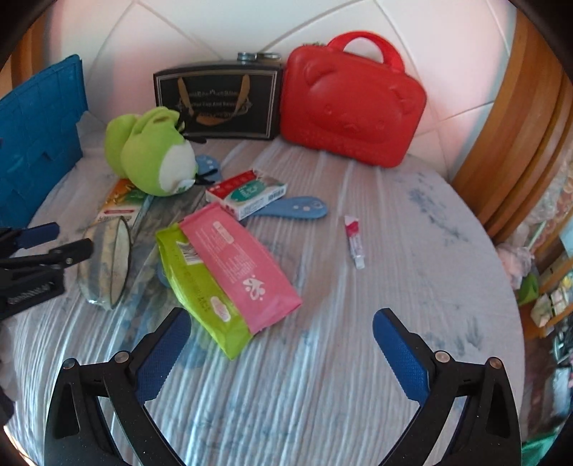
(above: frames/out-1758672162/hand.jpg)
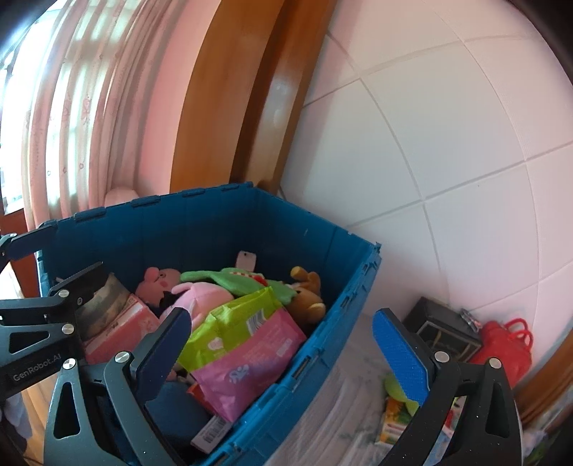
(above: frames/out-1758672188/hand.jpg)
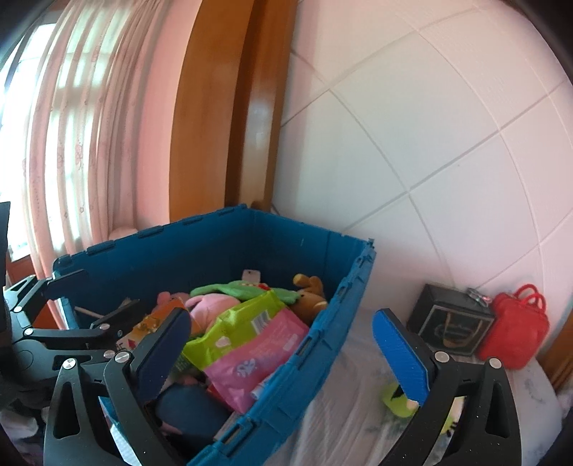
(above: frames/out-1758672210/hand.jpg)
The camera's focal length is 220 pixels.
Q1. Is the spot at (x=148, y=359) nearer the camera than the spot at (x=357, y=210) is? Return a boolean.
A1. true

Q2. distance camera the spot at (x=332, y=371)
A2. ~0.468 m

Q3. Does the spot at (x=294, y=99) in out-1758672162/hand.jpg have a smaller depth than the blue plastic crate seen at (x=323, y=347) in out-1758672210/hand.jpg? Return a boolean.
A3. false

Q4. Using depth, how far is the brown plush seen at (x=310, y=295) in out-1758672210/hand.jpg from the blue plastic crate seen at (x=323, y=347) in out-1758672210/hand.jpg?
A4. ~0.228 m

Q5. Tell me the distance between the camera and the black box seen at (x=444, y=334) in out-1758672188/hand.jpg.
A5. ~0.462 m

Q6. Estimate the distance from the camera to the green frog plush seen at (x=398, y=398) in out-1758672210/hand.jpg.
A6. ~0.341 m

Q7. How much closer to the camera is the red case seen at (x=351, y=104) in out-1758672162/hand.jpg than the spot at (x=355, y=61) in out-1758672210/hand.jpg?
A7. 0.164 m

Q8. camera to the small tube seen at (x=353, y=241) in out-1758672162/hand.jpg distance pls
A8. ~0.299 m

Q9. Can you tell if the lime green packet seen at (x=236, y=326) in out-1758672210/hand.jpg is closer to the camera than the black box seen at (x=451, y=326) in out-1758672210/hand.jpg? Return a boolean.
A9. true

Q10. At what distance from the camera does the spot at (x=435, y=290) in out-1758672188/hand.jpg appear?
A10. ~0.568 m

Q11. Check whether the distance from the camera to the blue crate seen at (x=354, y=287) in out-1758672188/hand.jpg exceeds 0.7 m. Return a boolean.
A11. false

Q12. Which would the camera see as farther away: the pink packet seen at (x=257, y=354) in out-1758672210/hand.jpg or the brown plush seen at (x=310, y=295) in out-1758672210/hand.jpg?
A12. the brown plush

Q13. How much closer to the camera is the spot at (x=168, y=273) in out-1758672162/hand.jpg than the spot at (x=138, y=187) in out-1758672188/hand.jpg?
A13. 0.935 m

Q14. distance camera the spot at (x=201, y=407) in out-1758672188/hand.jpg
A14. ~0.185 m

